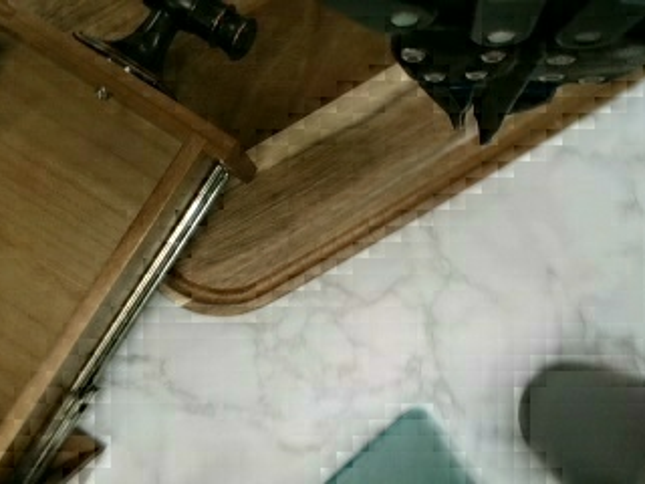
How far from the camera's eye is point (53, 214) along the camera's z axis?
0.373 meters

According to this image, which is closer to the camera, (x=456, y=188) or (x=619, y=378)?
(x=619, y=378)

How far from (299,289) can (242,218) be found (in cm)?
5.7

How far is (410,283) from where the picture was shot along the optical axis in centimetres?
39.9

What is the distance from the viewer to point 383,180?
393 mm

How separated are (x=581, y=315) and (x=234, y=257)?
0.226 metres

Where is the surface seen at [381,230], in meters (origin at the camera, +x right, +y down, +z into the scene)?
(0.038, -0.007, 0.392)

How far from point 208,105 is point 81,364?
0.170m

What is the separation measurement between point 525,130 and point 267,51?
17.2 centimetres

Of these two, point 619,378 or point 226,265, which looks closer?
point 619,378

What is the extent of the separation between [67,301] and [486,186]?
267 millimetres

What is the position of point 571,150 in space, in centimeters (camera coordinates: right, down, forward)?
(16.3, -6.0, 40.1)

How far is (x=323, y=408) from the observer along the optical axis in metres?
0.396

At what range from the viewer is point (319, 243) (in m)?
0.391

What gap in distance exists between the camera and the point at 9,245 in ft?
1.222

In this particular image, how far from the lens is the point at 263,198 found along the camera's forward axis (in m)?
0.392

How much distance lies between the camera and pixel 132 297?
0.329 metres

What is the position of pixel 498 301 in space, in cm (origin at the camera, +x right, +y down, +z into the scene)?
(11.4, 3.9, 39.9)

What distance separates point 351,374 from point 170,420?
11.7 cm

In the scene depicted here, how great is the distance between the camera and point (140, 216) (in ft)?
0.962

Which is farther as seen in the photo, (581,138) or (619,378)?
(581,138)
